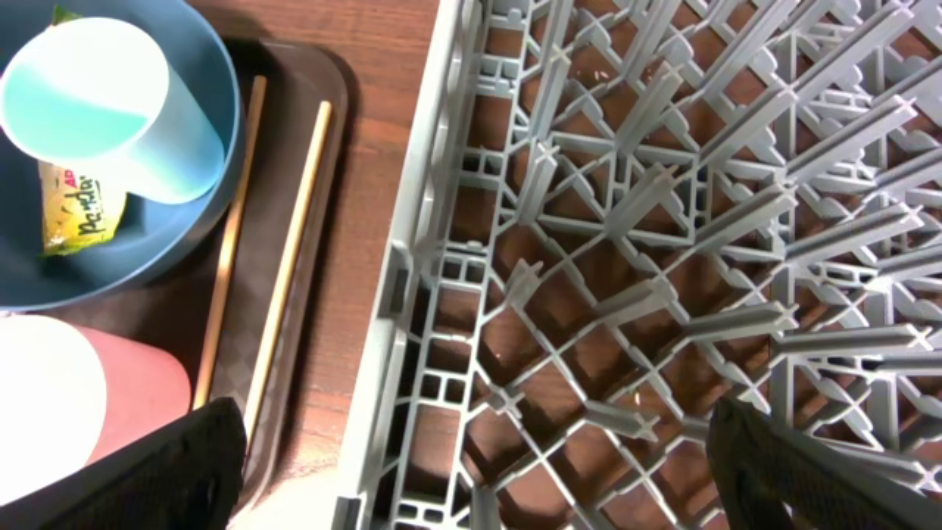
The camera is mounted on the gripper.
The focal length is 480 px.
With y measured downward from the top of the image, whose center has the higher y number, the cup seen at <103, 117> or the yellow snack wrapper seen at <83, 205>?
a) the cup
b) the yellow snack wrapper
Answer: b
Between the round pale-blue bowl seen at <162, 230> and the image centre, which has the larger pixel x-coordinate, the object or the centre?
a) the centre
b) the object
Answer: a
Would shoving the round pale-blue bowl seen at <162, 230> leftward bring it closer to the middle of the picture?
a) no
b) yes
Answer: a
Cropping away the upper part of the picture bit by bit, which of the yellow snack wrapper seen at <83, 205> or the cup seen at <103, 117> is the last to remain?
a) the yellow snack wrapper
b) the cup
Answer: a
